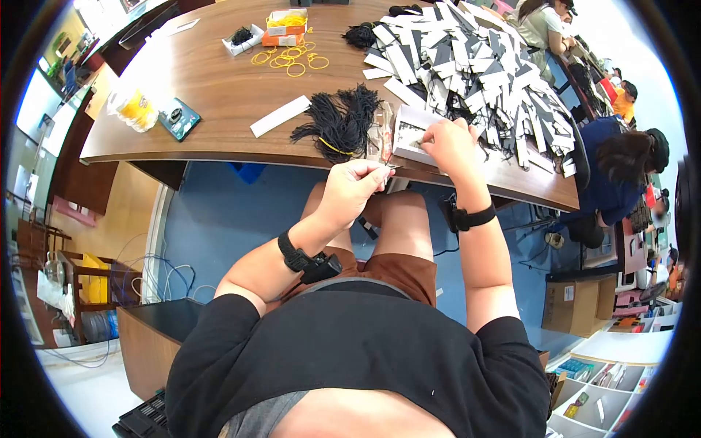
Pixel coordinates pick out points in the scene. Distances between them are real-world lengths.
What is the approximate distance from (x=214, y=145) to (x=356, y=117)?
11.21 inches

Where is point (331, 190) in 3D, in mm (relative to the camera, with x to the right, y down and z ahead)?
(-24, -28, 292)

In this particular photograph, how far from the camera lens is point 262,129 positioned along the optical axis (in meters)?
0.386

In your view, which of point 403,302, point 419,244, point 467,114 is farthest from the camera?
point 419,244

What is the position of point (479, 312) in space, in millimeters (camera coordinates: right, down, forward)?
(211, 164, 296)

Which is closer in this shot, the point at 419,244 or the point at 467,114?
the point at 467,114

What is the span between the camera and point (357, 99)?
1.298 feet

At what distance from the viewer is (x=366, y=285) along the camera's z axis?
0.467 metres

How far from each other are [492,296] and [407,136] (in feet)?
1.078

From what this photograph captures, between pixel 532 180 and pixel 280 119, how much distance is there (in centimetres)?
60.1

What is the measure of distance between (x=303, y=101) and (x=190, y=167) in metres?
1.088

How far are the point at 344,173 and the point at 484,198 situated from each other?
21.7 cm

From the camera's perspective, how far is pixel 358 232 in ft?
3.640

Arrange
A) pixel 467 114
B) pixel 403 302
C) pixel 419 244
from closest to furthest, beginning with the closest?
pixel 403 302 → pixel 467 114 → pixel 419 244

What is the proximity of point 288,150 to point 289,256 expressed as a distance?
0.191 m

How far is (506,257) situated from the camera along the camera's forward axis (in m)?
0.301

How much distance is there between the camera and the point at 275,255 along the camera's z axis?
0.315 m

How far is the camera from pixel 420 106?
1.371ft

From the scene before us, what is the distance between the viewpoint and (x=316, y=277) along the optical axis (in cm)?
35.0

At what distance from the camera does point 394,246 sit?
529mm

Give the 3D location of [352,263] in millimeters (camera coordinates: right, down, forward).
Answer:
(5, 129, 553)

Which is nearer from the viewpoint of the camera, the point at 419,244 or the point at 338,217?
the point at 338,217
